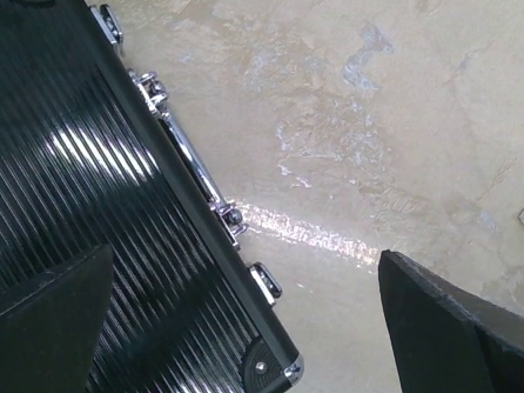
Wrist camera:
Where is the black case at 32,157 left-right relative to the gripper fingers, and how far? left: 11.9 centimeters
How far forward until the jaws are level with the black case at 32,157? 9.3 centimeters
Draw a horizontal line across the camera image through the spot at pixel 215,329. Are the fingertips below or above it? above
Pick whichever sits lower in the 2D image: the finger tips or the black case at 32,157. the finger tips
